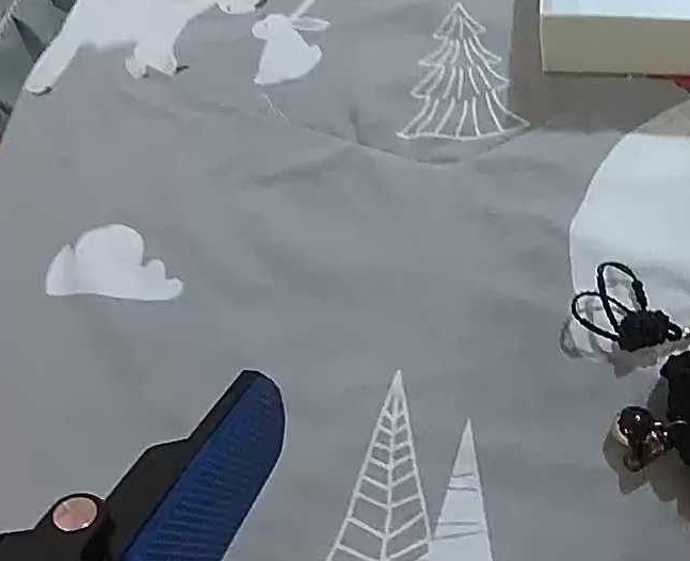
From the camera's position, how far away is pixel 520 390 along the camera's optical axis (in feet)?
0.674

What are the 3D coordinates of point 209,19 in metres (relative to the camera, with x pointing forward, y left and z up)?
(0.337, 0.080, 0.136)

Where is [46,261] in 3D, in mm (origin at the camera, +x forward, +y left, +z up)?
(289, 142, 4)

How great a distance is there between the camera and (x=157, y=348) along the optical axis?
0.251m

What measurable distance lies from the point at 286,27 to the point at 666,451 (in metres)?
0.259

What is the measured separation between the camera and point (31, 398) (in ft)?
0.848

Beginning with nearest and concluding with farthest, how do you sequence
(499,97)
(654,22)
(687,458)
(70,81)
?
(687,458), (654,22), (499,97), (70,81)

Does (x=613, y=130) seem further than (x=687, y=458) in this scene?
Yes

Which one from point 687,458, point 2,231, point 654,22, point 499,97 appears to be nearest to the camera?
point 687,458

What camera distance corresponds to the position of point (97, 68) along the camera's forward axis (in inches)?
13.55

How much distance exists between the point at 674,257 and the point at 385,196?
0.110 meters

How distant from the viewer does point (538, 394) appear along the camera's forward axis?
203 mm

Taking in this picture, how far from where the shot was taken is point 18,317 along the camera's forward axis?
11.01 inches

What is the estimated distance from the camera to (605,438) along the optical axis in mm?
190

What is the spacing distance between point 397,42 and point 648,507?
22.3 centimetres

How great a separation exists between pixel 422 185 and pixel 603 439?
11.7 cm

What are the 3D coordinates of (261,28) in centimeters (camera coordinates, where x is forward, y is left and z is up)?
(32.1, 4.8, 12.5)

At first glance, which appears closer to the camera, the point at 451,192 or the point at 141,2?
the point at 451,192

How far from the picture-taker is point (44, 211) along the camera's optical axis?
0.997 ft

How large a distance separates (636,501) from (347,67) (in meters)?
0.217

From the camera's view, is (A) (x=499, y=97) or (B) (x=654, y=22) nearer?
(B) (x=654, y=22)

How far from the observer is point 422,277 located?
0.233m

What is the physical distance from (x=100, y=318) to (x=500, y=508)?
173mm
